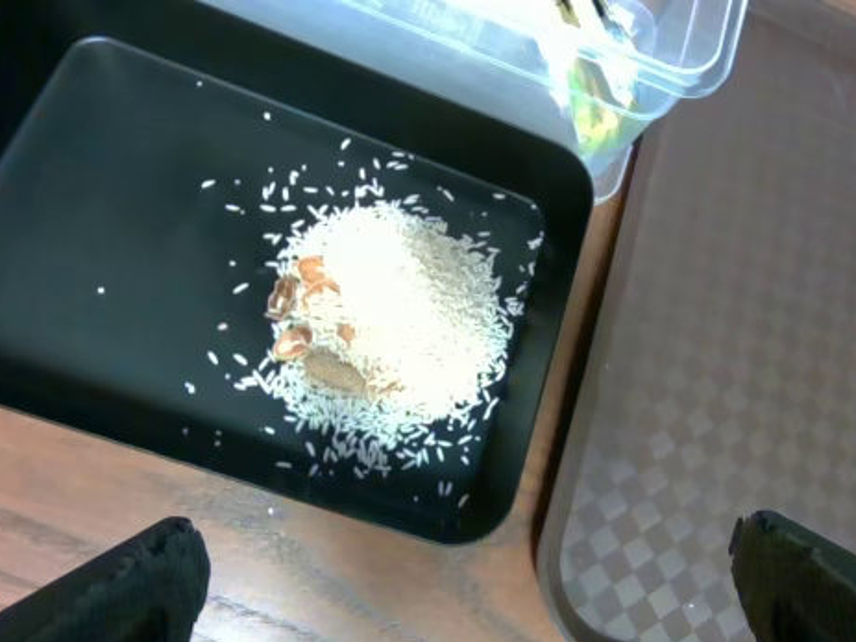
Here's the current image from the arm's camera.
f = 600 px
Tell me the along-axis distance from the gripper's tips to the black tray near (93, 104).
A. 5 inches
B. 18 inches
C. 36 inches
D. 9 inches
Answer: D.
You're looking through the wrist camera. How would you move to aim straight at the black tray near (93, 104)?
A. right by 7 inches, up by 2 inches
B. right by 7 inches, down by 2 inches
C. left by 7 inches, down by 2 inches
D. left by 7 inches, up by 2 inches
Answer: D.
